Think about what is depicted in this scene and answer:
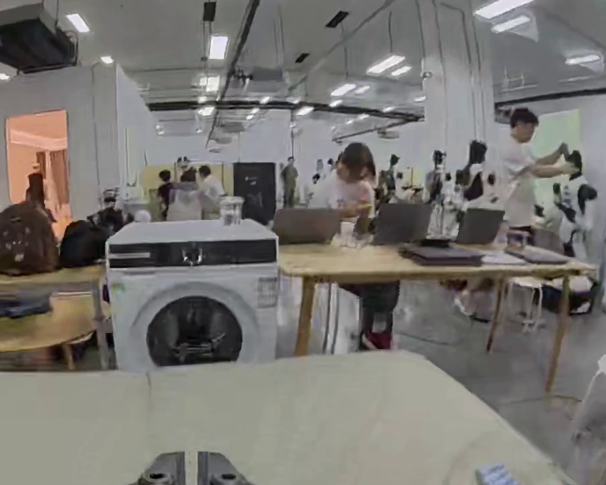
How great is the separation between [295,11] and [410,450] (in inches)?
371.46

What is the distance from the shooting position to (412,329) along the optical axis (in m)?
2.842

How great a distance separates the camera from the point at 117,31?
22.639 feet

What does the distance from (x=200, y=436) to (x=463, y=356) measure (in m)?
2.226

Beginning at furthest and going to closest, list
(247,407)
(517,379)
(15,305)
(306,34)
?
(306,34)
(517,379)
(15,305)
(247,407)

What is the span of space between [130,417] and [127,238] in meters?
0.730

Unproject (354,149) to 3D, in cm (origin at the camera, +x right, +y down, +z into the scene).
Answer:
(31.3, -53.4, 221.3)

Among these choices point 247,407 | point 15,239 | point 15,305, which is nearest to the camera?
point 247,407

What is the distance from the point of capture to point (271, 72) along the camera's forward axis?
8.274 meters

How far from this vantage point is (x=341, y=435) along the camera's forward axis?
667 mm

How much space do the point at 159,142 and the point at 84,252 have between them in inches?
284.81

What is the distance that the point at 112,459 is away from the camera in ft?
1.680

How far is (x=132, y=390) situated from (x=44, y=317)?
1.105 meters

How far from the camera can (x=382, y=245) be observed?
5.924 ft

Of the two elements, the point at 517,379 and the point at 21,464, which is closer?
the point at 21,464

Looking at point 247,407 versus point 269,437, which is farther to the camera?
point 247,407

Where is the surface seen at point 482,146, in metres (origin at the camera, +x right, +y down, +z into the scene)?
(2.013, -1.056, 3.966)

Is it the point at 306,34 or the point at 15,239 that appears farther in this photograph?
the point at 306,34

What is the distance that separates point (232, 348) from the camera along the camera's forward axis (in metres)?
1.356

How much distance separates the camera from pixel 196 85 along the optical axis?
7.865 m

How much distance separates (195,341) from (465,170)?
3.653 meters

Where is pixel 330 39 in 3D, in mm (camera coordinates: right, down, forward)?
(934, -4852, 8598)

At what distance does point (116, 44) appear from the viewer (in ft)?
22.767
